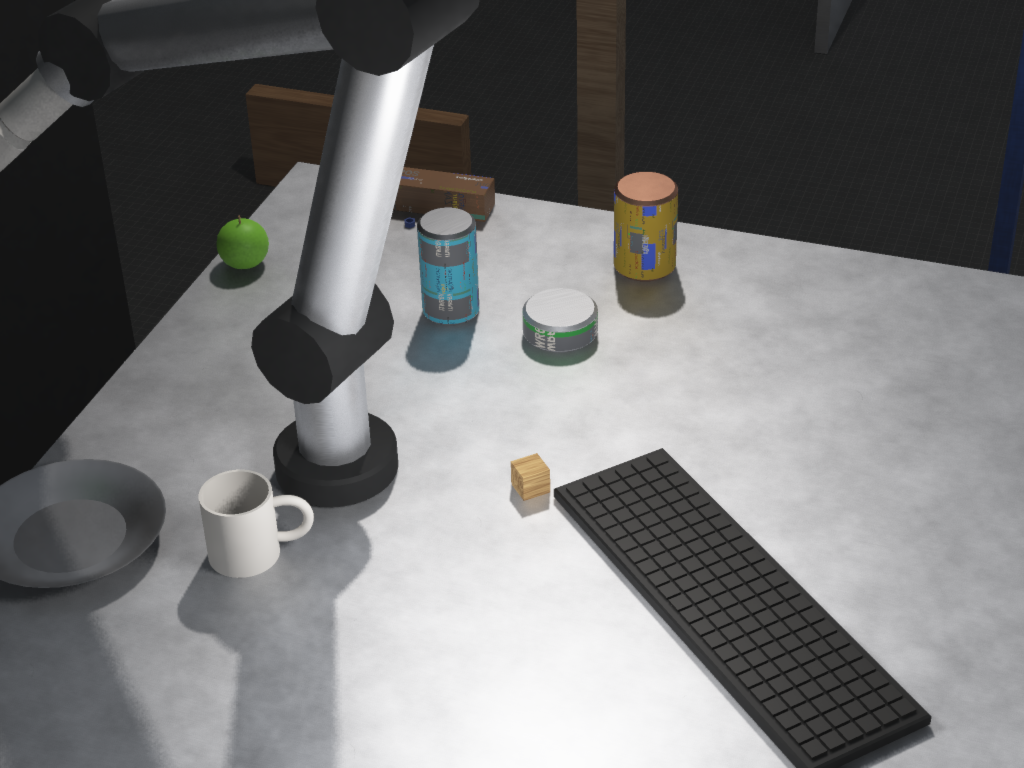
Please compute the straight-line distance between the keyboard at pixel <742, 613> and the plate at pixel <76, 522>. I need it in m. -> Looks like 0.67 metres.
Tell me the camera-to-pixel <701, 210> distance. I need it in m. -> 4.14 metres, roughly.
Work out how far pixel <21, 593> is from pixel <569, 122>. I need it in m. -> Estimated: 2.86 metres.
